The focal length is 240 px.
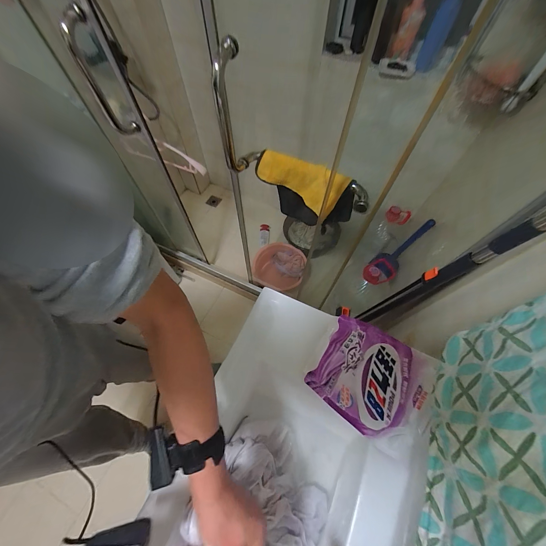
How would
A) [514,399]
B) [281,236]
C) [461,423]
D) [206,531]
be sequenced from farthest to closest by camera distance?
[281,236]
[206,531]
[461,423]
[514,399]

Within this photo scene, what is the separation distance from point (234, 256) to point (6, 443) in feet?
4.506

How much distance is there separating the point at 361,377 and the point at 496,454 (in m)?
0.316

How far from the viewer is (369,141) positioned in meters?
1.018

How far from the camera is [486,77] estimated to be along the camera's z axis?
716 mm

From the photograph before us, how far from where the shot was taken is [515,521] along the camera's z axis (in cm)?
17.3

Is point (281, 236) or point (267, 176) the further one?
point (281, 236)

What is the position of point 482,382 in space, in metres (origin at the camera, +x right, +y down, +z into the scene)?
(0.211, 0.110, 0.236)

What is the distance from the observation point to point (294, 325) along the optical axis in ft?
1.919

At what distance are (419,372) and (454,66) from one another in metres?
0.969

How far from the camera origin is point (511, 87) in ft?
2.263

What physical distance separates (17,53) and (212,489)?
1.272m

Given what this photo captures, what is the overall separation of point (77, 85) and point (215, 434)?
1.080m

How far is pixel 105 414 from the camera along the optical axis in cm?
72.4

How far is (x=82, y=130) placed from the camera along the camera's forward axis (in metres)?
0.986

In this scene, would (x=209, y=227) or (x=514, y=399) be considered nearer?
(x=514, y=399)

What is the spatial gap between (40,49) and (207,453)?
3.731 ft

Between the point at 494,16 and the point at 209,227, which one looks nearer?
the point at 494,16

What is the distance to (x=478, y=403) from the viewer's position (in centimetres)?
22.9

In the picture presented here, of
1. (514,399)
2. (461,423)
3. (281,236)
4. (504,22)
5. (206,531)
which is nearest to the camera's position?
(514,399)

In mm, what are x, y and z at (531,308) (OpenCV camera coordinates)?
(250, 35, 227)

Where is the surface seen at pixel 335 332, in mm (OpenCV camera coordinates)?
(136, 130, 512)

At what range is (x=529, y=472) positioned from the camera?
0.579 ft
